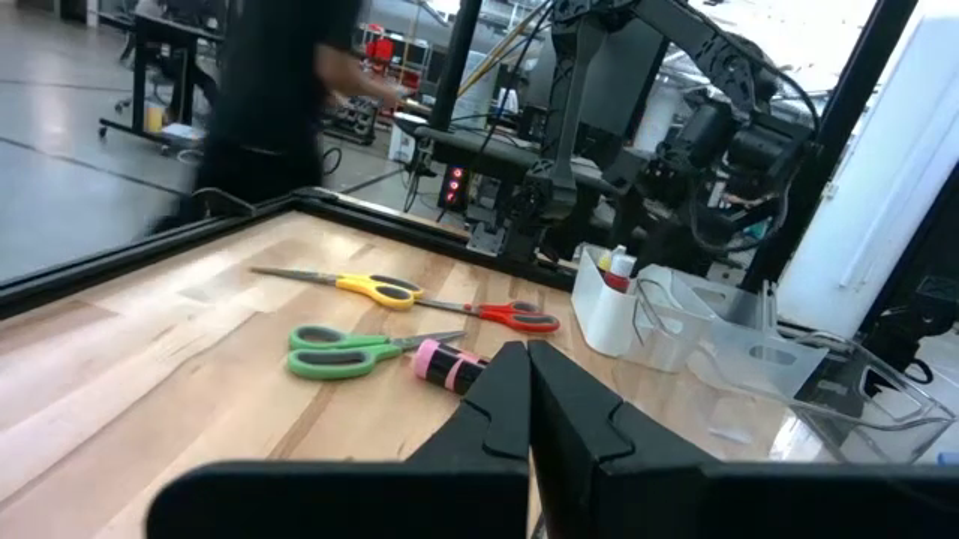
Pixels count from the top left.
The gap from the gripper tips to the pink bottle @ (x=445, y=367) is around 11.9 inches.
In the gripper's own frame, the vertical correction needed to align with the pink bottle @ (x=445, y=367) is 6.1 inches down.
